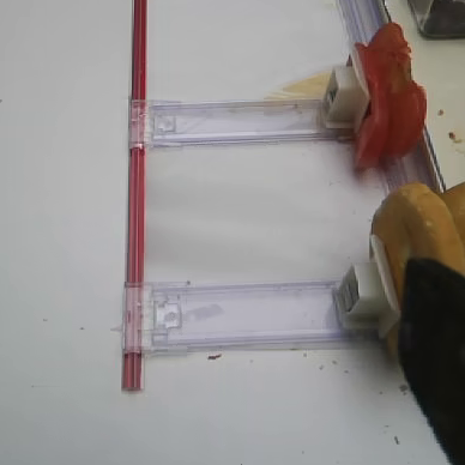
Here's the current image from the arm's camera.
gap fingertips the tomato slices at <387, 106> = 27.1 centimeters
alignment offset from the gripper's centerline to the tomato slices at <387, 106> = right 12.2 centimeters / down 2.5 centimeters
